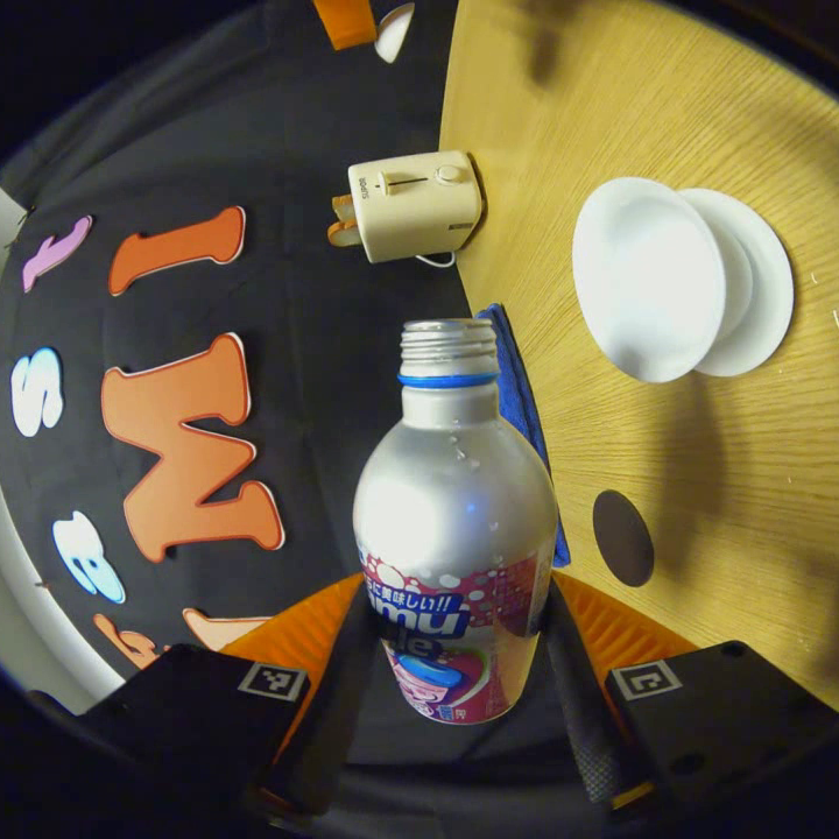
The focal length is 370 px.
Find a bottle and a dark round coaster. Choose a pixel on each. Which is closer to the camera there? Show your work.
Bottle: at (455, 499), depth ~ 8.9 cm
Dark round coaster: at (615, 540), depth ~ 25.8 cm
Comparison: 8.9 < 25.8
Answer: bottle
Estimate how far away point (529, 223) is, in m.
0.275
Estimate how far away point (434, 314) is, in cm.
55.3
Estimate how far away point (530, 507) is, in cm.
9.4
